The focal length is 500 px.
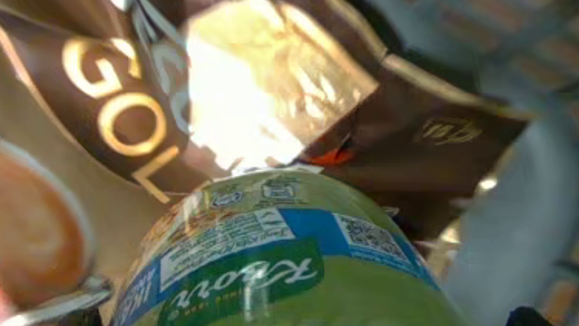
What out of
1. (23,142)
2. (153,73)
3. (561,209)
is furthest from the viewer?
(561,209)

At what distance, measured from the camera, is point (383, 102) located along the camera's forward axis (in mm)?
189

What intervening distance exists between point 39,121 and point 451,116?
14.1 cm

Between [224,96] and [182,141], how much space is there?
0.073ft

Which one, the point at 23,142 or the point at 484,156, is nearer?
the point at 23,142

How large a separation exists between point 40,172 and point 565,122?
0.191 m

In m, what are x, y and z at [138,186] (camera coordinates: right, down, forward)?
(-0.050, 0.008, 0.170)

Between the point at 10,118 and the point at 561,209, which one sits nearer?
the point at 10,118

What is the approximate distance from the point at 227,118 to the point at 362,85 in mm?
51

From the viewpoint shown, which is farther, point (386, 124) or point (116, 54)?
point (386, 124)

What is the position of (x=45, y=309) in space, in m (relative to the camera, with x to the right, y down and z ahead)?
(-0.061, 0.037, 0.129)

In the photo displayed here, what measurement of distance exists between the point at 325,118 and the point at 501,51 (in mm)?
74

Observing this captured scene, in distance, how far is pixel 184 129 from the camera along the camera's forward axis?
179 millimetres

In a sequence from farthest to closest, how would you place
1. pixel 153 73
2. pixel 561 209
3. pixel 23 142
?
pixel 561 209, pixel 153 73, pixel 23 142

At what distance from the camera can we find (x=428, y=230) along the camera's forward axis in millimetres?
168

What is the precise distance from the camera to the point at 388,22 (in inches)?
7.99

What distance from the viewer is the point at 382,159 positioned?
7.14 inches

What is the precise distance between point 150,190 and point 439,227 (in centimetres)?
9.9

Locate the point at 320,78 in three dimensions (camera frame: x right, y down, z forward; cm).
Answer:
(1.2, -3.1, 18.4)

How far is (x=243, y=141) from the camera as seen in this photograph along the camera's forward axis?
184mm

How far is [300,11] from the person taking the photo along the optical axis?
183mm

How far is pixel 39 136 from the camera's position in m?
0.149

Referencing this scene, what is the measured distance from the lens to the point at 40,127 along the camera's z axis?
150 millimetres
